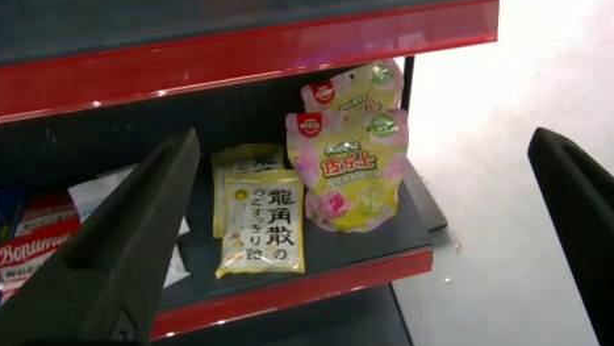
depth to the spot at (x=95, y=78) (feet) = 1
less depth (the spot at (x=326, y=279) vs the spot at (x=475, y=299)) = spot at (x=326, y=279)
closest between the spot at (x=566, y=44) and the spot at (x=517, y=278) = spot at (x=517, y=278)
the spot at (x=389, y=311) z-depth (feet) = 3
